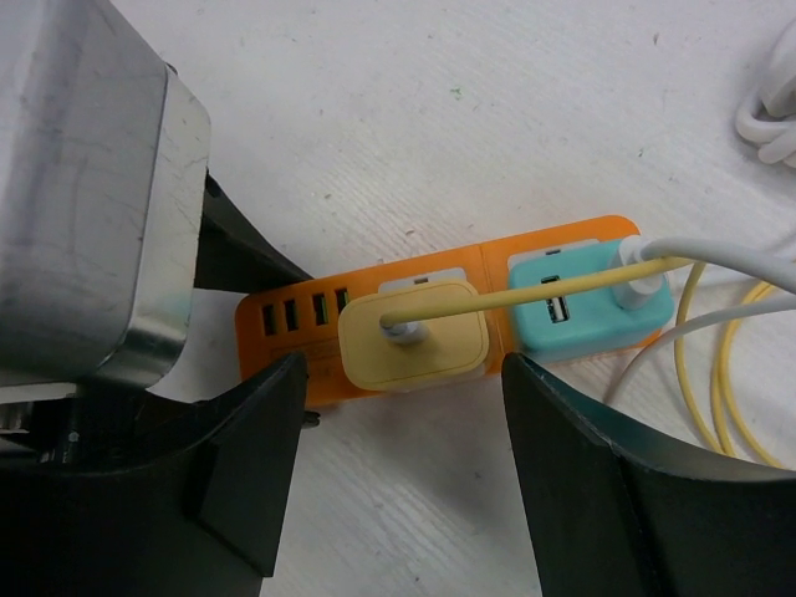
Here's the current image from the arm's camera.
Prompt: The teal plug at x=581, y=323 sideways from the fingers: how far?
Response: Seen from the wrist camera, the teal plug at x=581, y=323 is offset from the fingertips by 4.7cm right.

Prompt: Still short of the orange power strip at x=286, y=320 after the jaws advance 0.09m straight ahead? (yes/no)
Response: no

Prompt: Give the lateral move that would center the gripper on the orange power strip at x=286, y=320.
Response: The lateral shift required before the jaws line up with the orange power strip at x=286, y=320 is 4.7cm left.

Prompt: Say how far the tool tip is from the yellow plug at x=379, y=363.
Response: Distance from the claw tips to the yellow plug at x=379, y=363 is estimated at 1.2cm.

